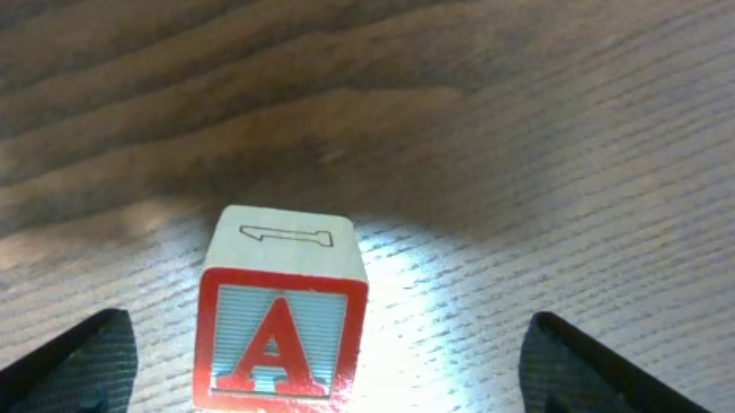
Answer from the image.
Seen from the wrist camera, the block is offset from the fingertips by 0.6 cm to the left.
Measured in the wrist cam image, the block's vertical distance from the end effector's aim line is 1.3 cm up.
